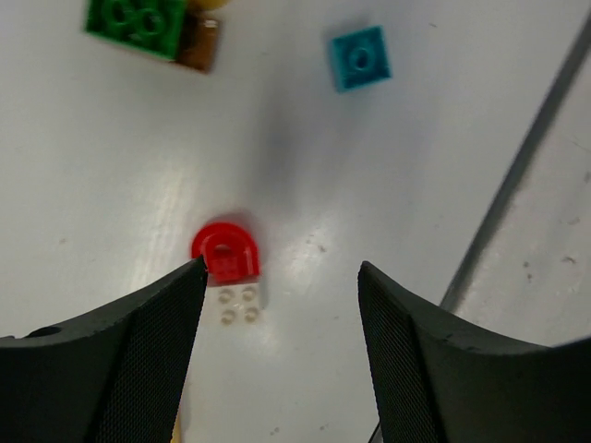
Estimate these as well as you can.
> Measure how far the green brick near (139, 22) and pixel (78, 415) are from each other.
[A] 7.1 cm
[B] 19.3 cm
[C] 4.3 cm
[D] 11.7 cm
[B] 19.3 cm
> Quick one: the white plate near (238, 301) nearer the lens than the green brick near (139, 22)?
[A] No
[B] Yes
[A] No
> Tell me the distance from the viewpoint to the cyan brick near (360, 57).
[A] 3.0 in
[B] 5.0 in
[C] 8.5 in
[C] 8.5 in
